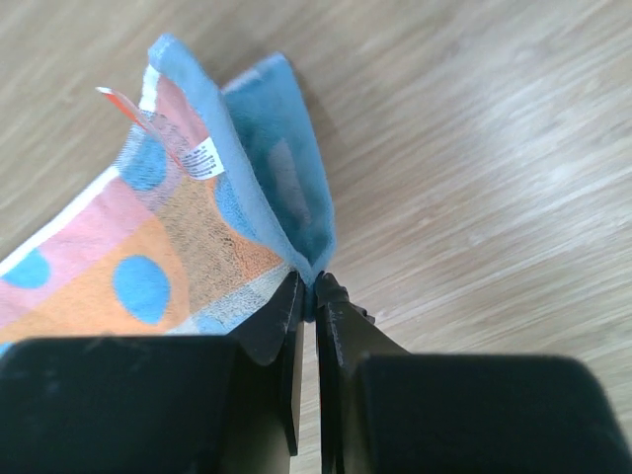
Say the depth of pixel x=553, y=244.
a. 37.0 cm
b. 18.7 cm
c. 73.5 cm
-> b
Quick one: depth of pixel x=333, y=304?
a. 10.8 cm
b. 5.7 cm
-> a
how much behind pixel x=189, y=90 is pixel x=304, y=431
a. 7.0 cm
b. 3.3 cm
-> a
